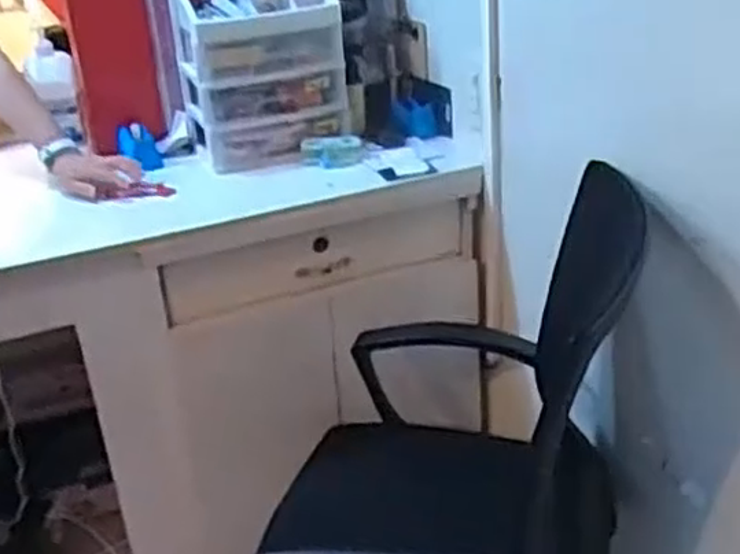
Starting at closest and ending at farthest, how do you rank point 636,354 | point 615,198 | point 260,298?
point 615,198 → point 636,354 → point 260,298

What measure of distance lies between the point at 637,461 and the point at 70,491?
97.8 centimetres

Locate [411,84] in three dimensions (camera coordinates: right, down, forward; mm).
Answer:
(74, -345, 1653)

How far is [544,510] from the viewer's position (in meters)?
1.039

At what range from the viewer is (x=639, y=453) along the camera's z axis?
1.331 meters

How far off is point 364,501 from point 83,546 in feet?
1.716

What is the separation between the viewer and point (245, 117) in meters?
1.527

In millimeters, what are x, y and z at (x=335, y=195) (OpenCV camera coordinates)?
(-52, -124, 1400)

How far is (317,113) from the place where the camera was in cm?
156.0

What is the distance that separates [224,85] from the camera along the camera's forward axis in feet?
4.911

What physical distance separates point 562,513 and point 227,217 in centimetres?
64.9

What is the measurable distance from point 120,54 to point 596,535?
42.30 inches

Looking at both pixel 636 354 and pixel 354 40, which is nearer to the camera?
pixel 636 354

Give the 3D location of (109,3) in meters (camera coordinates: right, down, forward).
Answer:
(-0.425, -0.447, 1.522)

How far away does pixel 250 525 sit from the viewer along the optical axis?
1606mm

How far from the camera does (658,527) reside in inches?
50.74

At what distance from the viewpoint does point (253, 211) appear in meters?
1.401

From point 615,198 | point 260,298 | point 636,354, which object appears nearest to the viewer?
point 615,198

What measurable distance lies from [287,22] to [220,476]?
0.765 meters

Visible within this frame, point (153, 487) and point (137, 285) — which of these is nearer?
point (137, 285)

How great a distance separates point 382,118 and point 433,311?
0.359 m

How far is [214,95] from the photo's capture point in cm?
149.9

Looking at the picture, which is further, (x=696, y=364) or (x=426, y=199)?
(x=426, y=199)
